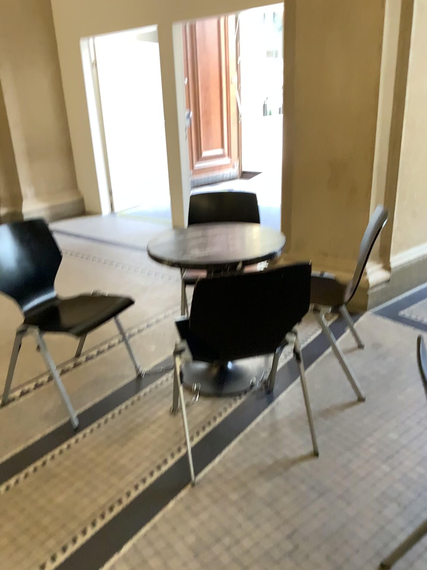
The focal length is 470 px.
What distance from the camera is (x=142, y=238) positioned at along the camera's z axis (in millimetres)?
4938

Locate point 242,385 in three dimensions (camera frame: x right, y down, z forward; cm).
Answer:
(14, 50, 234)

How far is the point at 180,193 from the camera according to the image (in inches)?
113

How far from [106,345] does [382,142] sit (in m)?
2.06

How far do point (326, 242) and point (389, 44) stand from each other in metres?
1.21

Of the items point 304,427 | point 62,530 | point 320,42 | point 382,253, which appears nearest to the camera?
point 62,530

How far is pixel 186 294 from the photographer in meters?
2.78

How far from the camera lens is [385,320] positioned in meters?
2.94

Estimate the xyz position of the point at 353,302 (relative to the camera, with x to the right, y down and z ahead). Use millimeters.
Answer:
(900, 126, 3057)

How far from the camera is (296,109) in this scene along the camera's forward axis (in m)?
3.04

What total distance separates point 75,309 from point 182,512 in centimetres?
119

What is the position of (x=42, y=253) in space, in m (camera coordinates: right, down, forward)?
(-0.85, -0.15, 2.33)

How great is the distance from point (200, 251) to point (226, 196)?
813 millimetres

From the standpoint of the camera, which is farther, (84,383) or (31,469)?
(84,383)

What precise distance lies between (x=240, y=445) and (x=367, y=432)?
1.78ft

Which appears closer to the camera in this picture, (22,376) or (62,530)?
(62,530)

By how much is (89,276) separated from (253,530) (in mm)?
2824

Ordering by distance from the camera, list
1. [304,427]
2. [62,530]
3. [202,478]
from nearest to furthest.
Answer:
1. [62,530]
2. [202,478]
3. [304,427]

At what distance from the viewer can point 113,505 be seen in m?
1.69

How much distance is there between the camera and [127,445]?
199 cm

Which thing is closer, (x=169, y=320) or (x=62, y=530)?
(x=62, y=530)

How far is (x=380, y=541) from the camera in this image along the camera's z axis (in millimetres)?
1517

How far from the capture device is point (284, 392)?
7.50 feet
